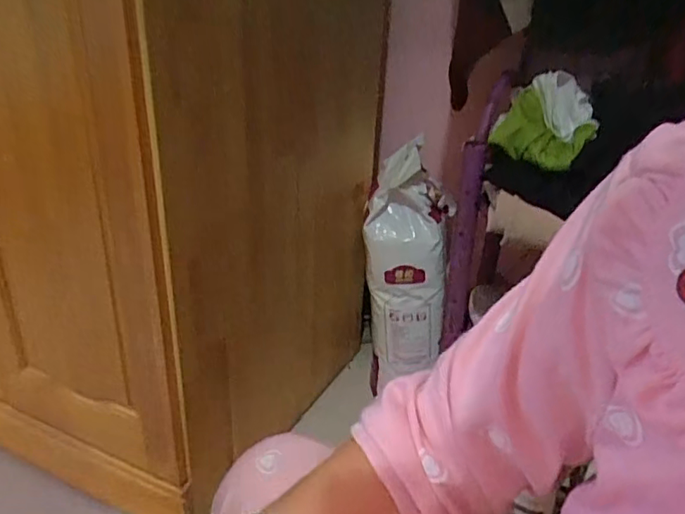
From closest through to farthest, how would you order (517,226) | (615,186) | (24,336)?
(615,186), (517,226), (24,336)

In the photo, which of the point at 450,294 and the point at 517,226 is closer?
the point at 517,226

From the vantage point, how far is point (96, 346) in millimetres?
858

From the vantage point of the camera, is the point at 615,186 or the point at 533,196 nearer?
the point at 615,186

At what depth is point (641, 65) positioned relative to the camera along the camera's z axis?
83.4 cm

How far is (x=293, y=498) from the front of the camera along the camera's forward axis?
1.074ft

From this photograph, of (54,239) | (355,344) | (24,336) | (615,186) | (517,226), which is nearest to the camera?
(615,186)

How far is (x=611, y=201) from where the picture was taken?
0.243 m

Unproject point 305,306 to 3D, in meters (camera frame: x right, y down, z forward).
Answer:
(-0.084, 0.114, 1.296)

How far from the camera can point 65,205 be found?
77.8 centimetres

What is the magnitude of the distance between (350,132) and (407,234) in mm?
257

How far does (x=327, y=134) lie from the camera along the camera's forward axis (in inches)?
43.22

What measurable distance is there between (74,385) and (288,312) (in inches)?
19.13

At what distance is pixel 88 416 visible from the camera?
3.008ft

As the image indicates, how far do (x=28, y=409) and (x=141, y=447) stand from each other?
0.244 metres

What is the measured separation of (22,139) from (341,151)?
0.606 meters

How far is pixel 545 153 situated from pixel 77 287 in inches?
26.71

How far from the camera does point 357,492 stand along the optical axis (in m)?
0.331

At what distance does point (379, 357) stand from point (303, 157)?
1.483 feet

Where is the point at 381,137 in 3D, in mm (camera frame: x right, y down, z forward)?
(90, -268, 1251)

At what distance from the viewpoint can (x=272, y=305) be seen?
125.5 centimetres

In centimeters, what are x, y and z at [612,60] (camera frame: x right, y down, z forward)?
(41.0, -29.9, 82.0)

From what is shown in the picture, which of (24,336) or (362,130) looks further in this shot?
(362,130)
